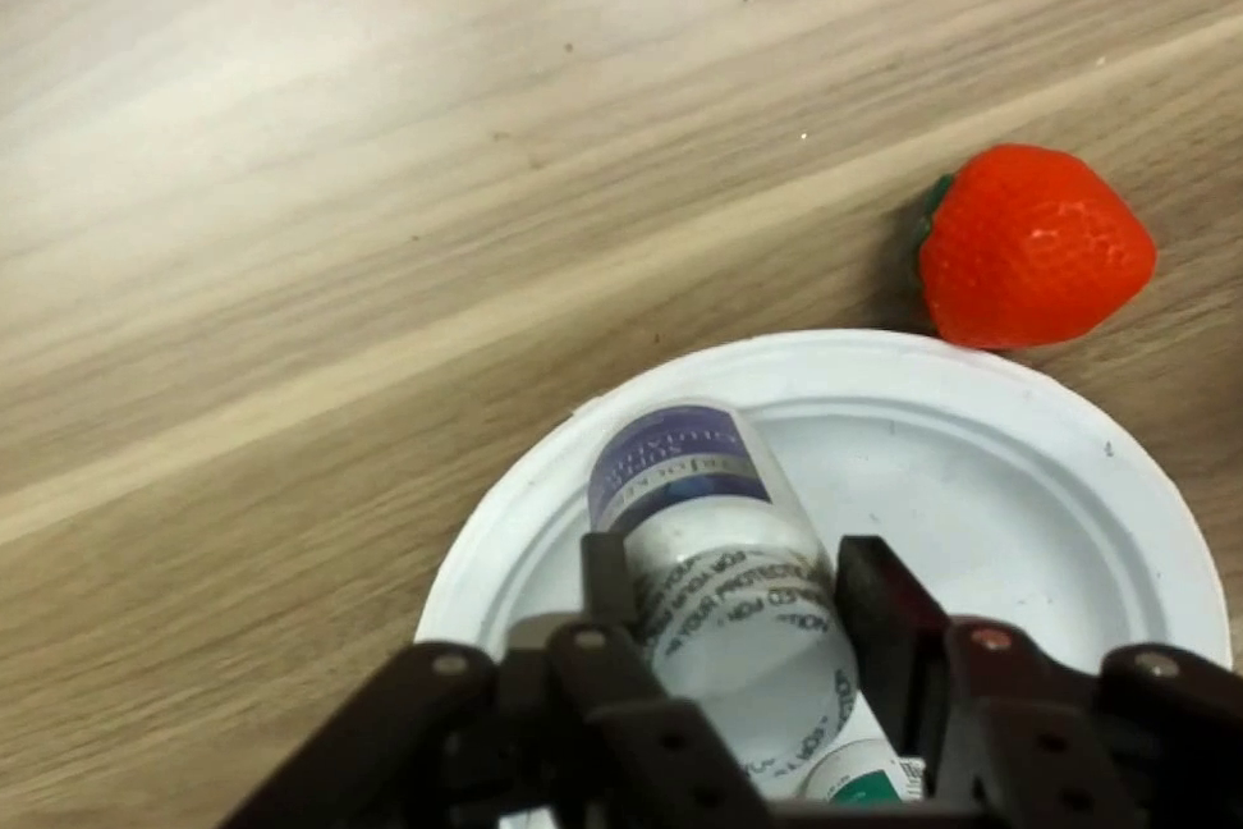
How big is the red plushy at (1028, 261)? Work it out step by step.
Actual span ≈ 4.5 cm
Edge pixels: (961, 166), (1080, 335)
Span in pixels = √((1080 − 961)² + (335 − 166)²) = 207 px
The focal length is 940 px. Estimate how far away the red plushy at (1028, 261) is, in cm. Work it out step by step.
Distance = focal length × actual span ÷ span in pixels = 940 × 4.5 ÷ 207 = 20.4 cm
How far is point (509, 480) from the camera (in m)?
0.230
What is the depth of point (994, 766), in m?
0.094
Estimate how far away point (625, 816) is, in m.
0.091
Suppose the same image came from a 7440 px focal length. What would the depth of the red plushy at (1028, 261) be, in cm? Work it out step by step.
Distance = focal length × actual span ÷ span in pixels = 7440 × 4.5 ÷ 207 = 161.7 cm
